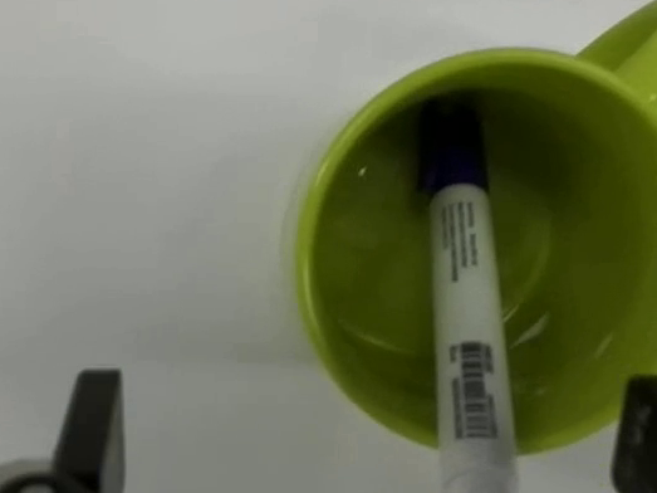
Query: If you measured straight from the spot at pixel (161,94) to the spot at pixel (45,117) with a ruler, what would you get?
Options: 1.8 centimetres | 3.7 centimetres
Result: 3.7 centimetres
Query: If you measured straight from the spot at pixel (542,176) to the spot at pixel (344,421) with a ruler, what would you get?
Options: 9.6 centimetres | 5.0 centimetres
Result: 9.6 centimetres
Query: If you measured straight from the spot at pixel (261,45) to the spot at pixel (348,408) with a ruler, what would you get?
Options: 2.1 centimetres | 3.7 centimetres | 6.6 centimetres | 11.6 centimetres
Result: 11.6 centimetres
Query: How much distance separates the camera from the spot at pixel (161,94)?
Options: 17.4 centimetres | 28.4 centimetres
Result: 28.4 centimetres
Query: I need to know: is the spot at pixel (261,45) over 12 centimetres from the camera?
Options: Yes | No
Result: Yes
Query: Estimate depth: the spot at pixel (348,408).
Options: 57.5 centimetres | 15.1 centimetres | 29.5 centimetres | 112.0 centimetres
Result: 29.5 centimetres
